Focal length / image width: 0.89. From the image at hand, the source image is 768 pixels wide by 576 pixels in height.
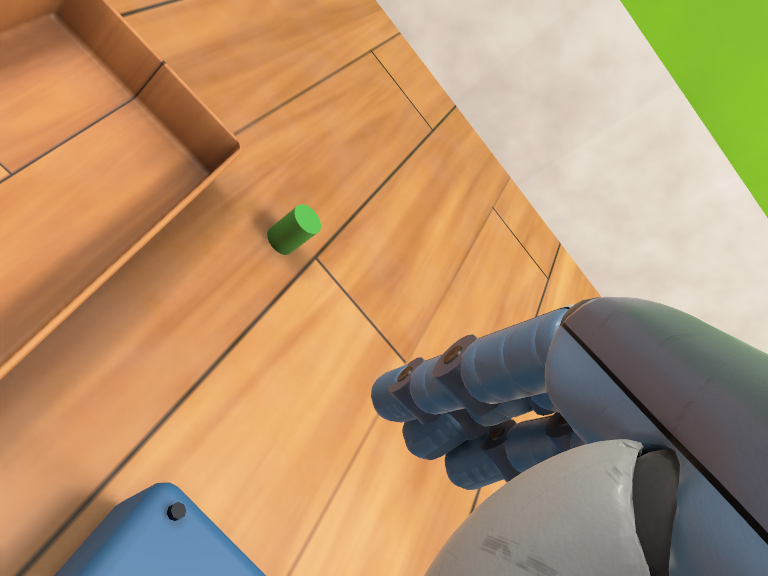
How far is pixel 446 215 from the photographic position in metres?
0.763

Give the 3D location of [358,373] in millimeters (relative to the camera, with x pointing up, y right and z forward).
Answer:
(-68, -20, 545)

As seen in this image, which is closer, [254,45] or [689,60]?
[254,45]

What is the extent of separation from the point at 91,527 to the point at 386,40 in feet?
2.231

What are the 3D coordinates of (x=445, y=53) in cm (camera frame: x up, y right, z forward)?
(62.7, 16.5, 183.5)

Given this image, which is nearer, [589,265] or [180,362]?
[180,362]

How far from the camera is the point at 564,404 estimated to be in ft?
0.334

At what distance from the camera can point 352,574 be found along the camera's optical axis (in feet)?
1.488

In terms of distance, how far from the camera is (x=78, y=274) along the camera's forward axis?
0.404 m

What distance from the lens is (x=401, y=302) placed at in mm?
629

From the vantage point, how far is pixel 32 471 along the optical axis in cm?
34.2

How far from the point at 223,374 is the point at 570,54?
5.050 feet

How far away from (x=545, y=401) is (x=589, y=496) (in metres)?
0.081

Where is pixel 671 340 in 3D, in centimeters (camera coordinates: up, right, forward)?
(-0.7, 3.9, 9.3)

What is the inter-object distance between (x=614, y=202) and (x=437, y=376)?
185.0 centimetres

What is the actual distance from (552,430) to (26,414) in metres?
0.294

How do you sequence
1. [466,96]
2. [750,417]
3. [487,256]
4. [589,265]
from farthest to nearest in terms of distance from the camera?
[589,265]
[466,96]
[487,256]
[750,417]

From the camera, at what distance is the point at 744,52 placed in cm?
159.0

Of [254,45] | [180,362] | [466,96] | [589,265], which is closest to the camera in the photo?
[180,362]

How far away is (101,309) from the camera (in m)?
0.409

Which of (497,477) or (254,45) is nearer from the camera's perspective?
(497,477)

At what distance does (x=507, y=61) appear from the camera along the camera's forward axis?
1789mm

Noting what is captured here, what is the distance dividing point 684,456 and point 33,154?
43.5 cm
